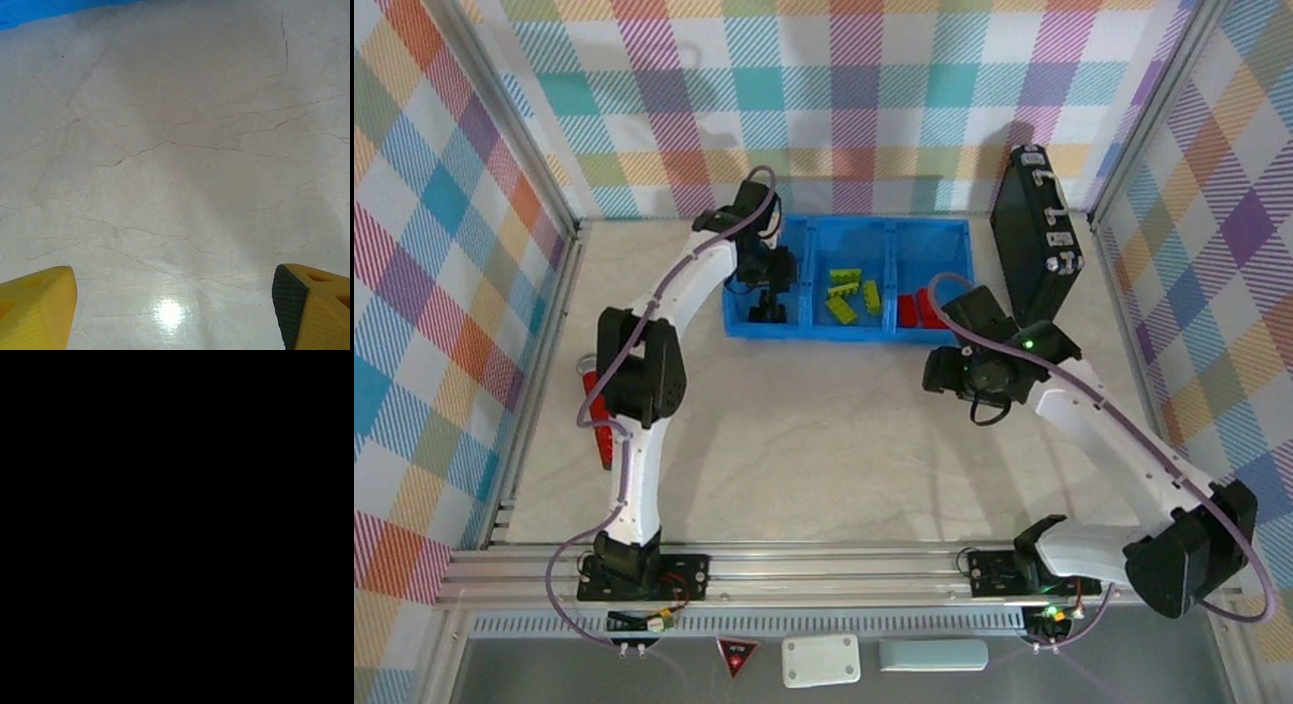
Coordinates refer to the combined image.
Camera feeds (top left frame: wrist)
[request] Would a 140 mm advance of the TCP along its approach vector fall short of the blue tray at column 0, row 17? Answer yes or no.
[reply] yes
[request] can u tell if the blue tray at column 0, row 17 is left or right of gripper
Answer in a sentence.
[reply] The lateral correction needed for the blue tray at column 0, row 17 is to the left.
